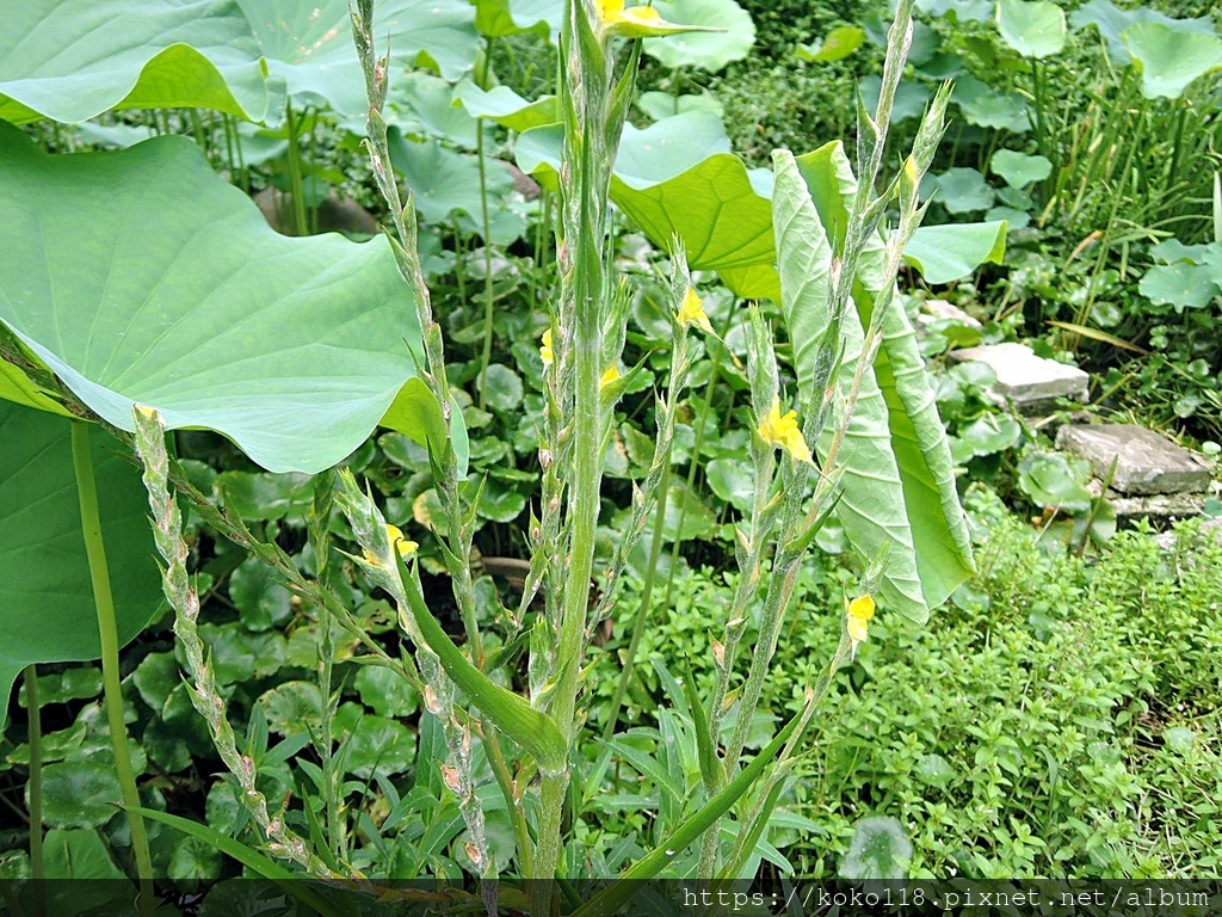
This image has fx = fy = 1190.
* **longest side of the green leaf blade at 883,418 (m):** 0.392
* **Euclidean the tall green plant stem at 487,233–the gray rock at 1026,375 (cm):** 95.3
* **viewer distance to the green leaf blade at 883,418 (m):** 0.928
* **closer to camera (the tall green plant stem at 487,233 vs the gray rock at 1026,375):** tall green plant stem
